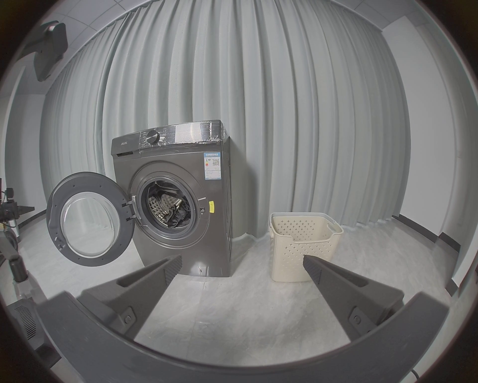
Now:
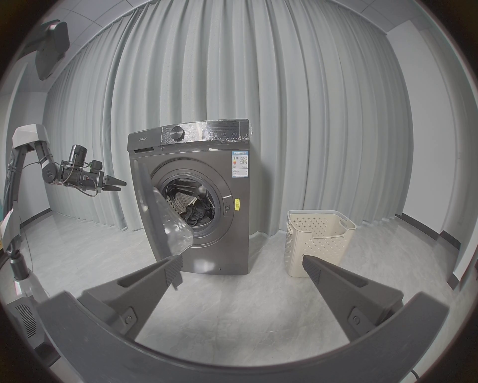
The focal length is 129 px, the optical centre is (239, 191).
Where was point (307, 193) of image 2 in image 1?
[295, 195]
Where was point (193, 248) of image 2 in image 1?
[172, 250]
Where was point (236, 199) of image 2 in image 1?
[210, 201]
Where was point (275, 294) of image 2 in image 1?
[255, 299]
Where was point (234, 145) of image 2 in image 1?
[206, 147]
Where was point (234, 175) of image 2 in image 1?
[207, 177]
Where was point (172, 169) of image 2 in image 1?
[150, 172]
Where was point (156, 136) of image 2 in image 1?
[135, 140]
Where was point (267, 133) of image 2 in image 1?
[252, 133]
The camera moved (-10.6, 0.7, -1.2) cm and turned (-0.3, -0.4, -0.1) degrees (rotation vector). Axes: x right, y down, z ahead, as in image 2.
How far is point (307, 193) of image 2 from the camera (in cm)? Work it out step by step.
In image 1: (295, 195)
Lens distortion: too large to triangulate
Estimated depth: about 99.8 cm
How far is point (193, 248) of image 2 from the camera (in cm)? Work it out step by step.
In image 1: (172, 250)
Lens distortion: too large to triangulate
Estimated depth: about 64.2 cm
